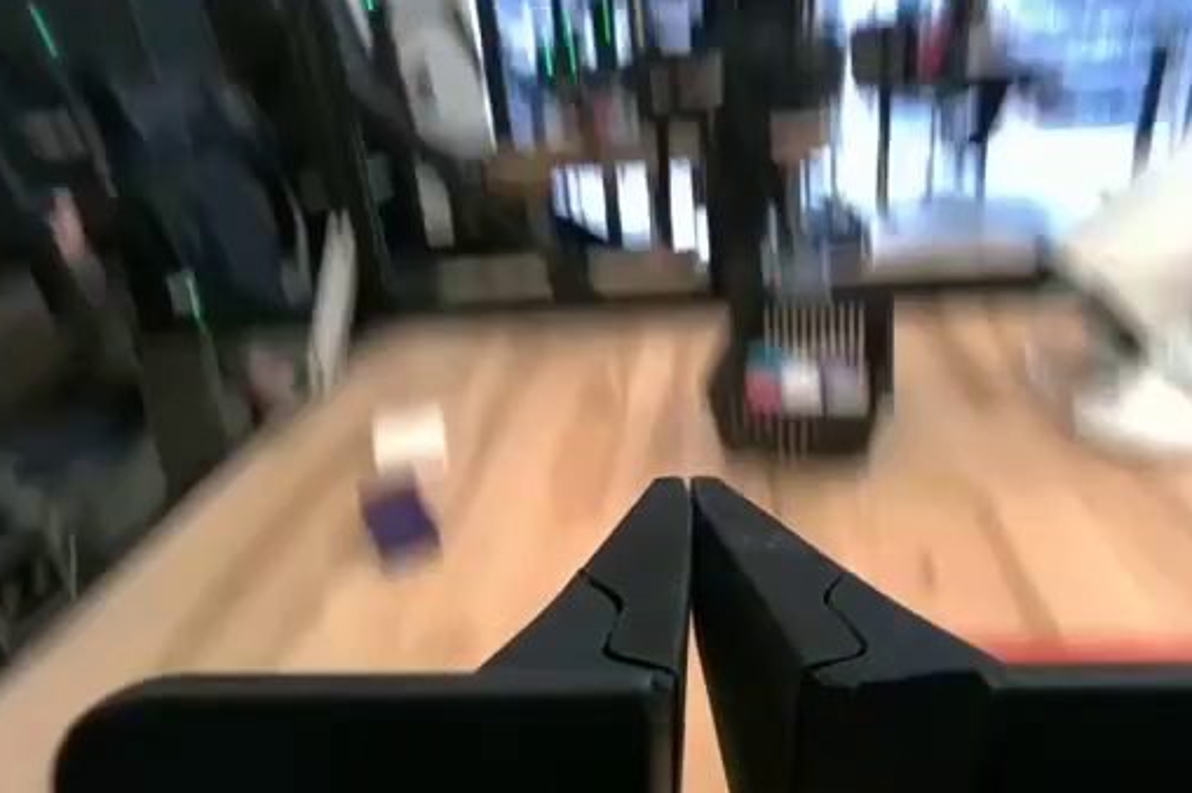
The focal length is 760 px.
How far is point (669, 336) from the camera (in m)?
0.687
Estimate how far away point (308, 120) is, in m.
0.670
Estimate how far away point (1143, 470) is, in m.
0.432
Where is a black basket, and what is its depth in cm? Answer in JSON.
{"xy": [843, 322], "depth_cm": 57.3}
